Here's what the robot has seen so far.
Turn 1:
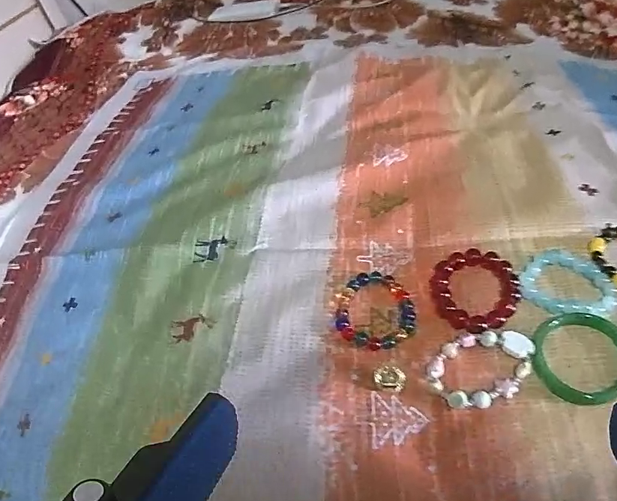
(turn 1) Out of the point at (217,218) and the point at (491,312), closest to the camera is the point at (491,312).
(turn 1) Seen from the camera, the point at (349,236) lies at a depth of 37.6 centimetres.
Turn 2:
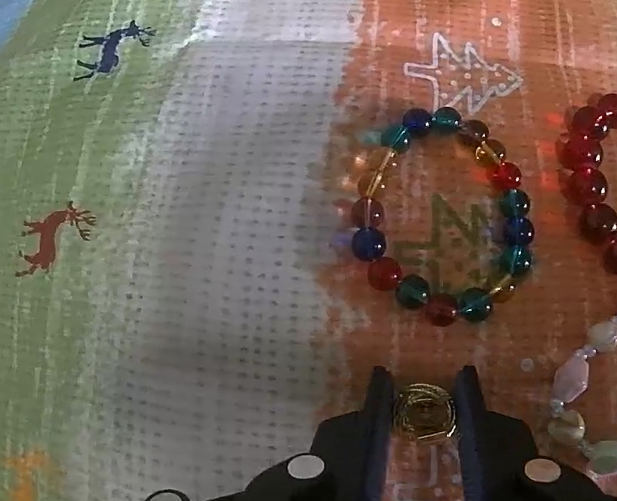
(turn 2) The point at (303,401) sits 12.0 centimetres from the camera.
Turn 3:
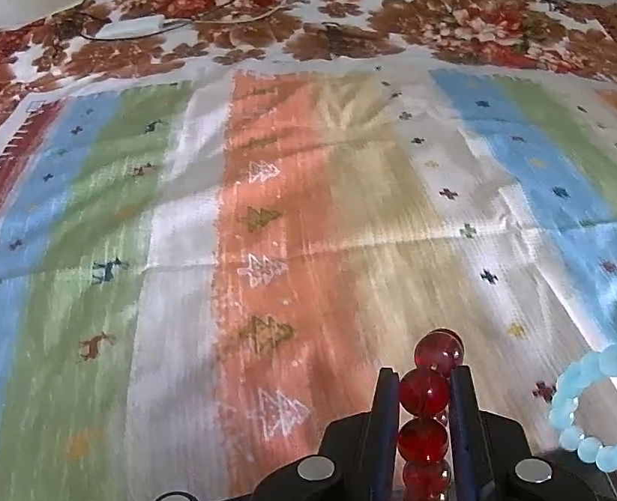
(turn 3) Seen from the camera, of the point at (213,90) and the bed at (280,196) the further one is the point at (213,90).
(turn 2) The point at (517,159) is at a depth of 13.5 centimetres.
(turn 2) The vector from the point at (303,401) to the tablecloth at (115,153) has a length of 10.6 centimetres.
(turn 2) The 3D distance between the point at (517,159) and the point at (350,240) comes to 6.0 centimetres.
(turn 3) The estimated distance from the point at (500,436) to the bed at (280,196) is 40.0 centimetres.
